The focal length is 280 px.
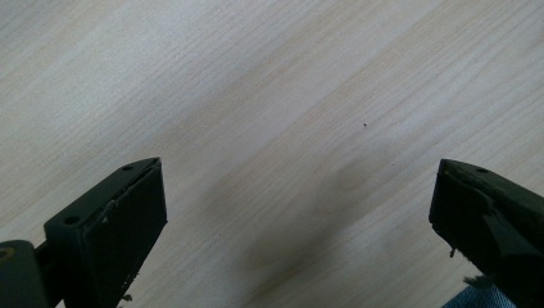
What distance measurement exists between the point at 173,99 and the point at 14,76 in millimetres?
67

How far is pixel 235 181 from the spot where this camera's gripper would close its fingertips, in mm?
28

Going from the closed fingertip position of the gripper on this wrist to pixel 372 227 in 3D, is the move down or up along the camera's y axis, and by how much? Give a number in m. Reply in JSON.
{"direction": "down", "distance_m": 0.026}

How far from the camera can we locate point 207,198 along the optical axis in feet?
0.401

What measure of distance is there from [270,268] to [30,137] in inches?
4.66

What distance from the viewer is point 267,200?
123 mm

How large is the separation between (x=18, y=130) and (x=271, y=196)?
112 mm

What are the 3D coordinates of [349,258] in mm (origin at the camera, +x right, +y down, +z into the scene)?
(35, 47, 126)

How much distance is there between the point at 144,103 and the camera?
0.119 m

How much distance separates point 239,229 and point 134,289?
0.054m

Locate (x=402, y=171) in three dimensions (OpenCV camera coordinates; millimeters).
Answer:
(58, 8, 125)

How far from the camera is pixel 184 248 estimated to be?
0.123 meters

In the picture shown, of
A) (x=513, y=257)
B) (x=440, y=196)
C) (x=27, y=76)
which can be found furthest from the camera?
(x=27, y=76)

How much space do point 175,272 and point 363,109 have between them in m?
0.110

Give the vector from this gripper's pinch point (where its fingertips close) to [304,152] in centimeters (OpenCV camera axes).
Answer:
(0.5, -0.8, 0.9)

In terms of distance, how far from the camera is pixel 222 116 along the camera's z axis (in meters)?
0.121

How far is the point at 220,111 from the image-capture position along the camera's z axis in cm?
12.1

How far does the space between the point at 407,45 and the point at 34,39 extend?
0.160 meters

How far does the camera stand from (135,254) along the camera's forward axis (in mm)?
73

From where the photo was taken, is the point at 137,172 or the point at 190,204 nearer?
the point at 137,172

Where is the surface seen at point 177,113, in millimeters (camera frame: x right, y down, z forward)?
(-41, -18, 120)

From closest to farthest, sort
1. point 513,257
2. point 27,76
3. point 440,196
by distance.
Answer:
point 513,257, point 440,196, point 27,76

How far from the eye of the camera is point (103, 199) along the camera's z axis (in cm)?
6.5

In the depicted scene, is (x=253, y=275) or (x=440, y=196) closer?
(x=440, y=196)

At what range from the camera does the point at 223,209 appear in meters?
0.123

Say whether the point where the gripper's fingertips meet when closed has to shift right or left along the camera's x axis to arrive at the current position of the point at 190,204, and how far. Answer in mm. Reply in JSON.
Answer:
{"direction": "left", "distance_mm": 45}
